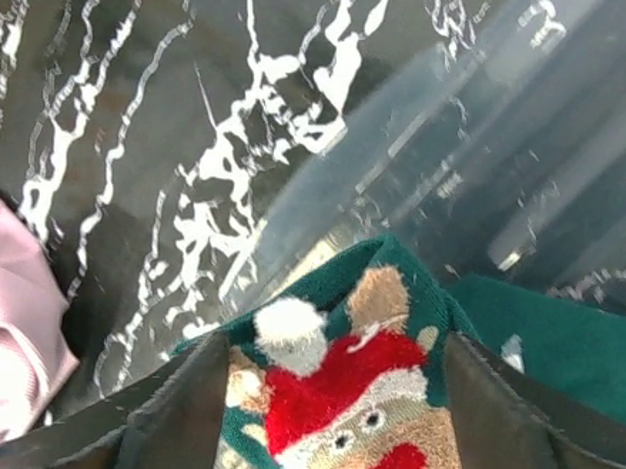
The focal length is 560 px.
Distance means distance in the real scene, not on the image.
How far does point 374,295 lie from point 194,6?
196 millimetres

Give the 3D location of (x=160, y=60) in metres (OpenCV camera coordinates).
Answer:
(-0.075, -0.086, 0.286)

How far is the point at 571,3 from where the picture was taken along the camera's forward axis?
0.695 feet

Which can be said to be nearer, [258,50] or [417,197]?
[417,197]

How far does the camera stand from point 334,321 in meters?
0.149

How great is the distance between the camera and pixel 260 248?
26.0 cm

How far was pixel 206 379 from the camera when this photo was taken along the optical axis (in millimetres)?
122

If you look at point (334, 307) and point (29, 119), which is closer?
point (334, 307)

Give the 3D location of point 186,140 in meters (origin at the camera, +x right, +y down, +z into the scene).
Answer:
(-0.061, -0.045, 0.278)

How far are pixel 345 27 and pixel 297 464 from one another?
0.595 feet

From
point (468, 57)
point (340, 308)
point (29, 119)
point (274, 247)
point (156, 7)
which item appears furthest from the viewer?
point (29, 119)

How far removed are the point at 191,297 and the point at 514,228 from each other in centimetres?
15.3

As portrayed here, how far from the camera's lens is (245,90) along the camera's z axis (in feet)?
0.873

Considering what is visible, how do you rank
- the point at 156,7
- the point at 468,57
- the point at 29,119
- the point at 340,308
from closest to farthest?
the point at 340,308
the point at 468,57
the point at 156,7
the point at 29,119

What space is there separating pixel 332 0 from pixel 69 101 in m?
0.154

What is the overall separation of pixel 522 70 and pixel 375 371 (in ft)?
0.450

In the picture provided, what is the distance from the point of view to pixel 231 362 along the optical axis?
15.2cm

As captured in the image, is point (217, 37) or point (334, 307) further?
point (217, 37)

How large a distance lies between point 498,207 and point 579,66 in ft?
0.198

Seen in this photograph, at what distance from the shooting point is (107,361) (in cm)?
29.3

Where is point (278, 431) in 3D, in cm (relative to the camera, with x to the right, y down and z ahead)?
(-1.0, 5.6, 15.6)

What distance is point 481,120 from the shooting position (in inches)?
8.78

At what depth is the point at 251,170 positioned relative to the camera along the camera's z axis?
0.263m
